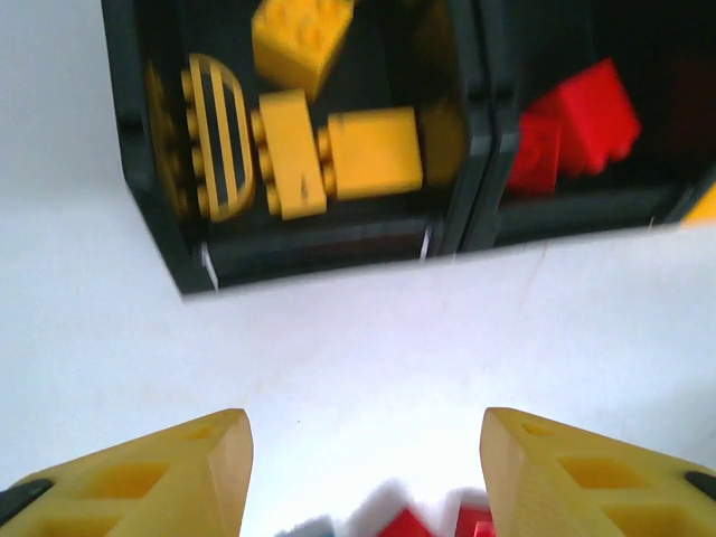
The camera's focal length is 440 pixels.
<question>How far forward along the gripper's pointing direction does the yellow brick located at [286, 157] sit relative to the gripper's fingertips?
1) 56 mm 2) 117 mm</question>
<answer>2</answer>
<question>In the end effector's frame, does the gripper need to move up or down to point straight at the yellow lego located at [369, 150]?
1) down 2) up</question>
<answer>2</answer>
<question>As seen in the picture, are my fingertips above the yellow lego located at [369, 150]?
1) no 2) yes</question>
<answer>1</answer>
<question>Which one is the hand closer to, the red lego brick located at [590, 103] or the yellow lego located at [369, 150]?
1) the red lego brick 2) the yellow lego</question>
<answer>2</answer>
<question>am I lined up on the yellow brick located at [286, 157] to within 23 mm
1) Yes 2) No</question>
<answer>2</answer>
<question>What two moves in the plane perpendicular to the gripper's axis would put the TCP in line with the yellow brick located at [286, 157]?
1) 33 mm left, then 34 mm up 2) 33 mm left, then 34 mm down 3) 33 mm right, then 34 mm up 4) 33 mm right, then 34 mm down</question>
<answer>1</answer>
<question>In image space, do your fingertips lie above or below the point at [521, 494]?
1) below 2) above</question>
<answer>2</answer>
